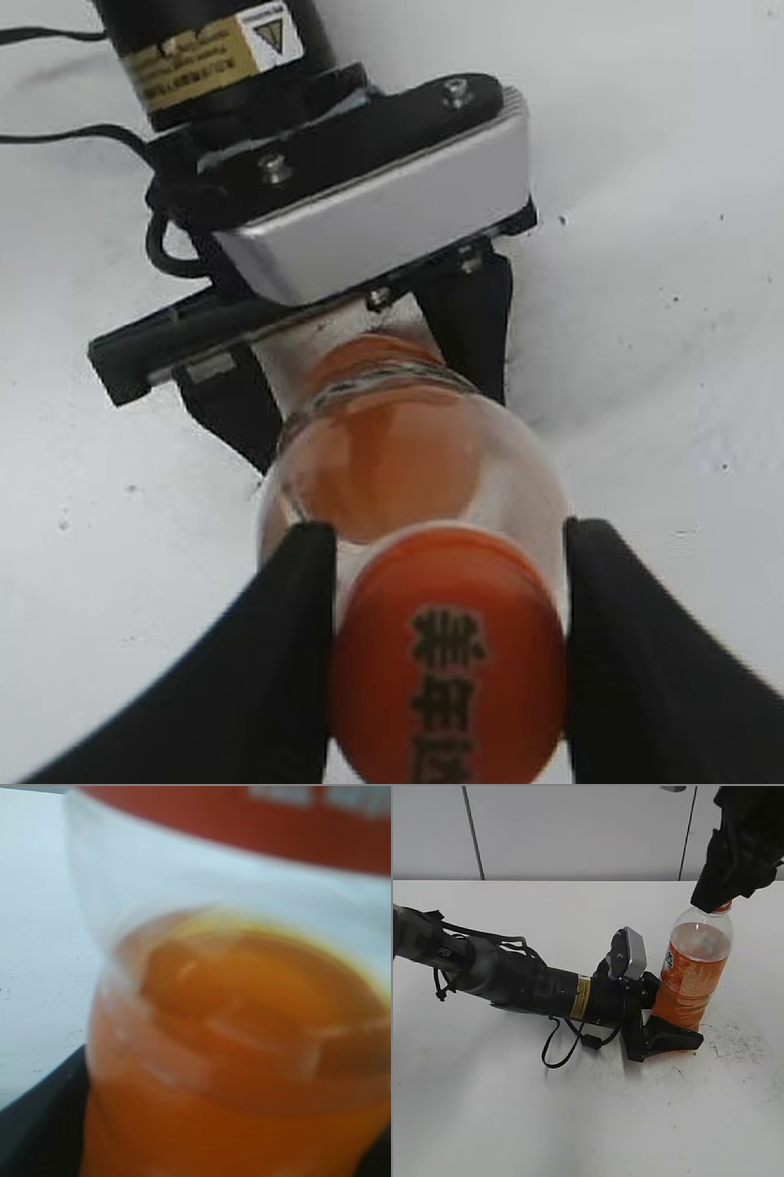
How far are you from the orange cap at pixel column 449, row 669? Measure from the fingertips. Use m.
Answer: 0.018 metres
